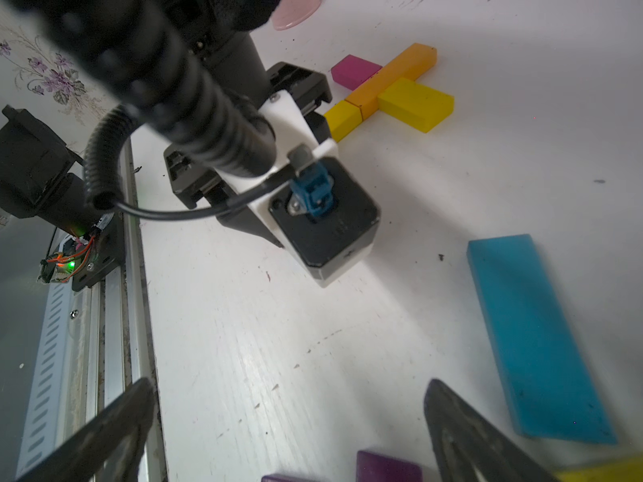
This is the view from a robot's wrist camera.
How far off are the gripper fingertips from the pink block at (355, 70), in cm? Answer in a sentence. From the end effector fingertips to the pink block at (355, 70) it is 31.3cm.
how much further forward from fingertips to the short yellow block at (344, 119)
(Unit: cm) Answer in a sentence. The approach-axis offset between the TCP and the short yellow block at (344, 119) is 22.2cm.
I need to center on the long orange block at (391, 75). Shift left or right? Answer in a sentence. To grasp the long orange block at (391, 75), the jaws have to slide right.
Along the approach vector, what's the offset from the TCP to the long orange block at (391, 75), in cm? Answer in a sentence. The approach-axis offset between the TCP and the long orange block at (391, 75) is 24.4cm.
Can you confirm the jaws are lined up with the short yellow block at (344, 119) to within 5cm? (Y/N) N
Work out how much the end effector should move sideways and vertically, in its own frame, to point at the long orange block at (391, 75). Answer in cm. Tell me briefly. It's 10.5cm right and 10.4cm up in the gripper's frame.
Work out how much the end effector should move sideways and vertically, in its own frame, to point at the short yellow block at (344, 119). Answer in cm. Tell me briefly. Shift 5.8cm right and 6.8cm up.
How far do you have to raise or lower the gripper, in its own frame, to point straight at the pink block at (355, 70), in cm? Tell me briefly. It's 11.0cm up.
